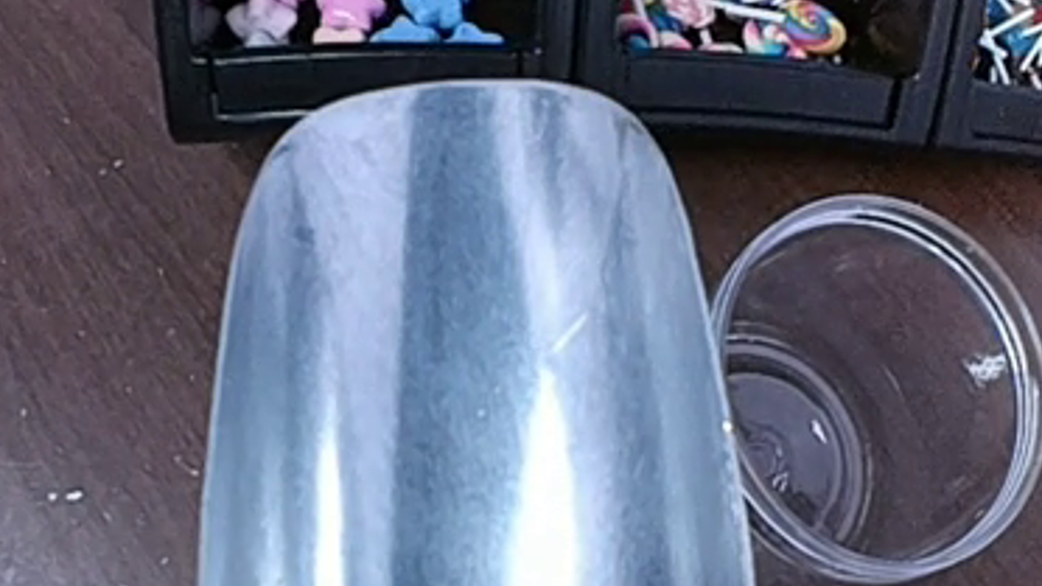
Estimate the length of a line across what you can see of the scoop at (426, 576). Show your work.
Real size: about 5.7 cm
Opposite edges: (200, 576), (749, 576)
Apparent size = 749 - 200 = 549 px
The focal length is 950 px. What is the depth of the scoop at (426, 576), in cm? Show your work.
Depth = focal length * real size / apparent size = 950 * 5.7 / 549 = 9.9 cm
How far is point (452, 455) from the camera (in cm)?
10.8
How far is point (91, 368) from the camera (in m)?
0.278
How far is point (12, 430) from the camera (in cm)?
27.2
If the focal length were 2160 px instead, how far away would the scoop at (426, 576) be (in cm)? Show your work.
Depth = focal length * real size / apparent size = 2160 * 5.7 / 549 = 22.4 cm
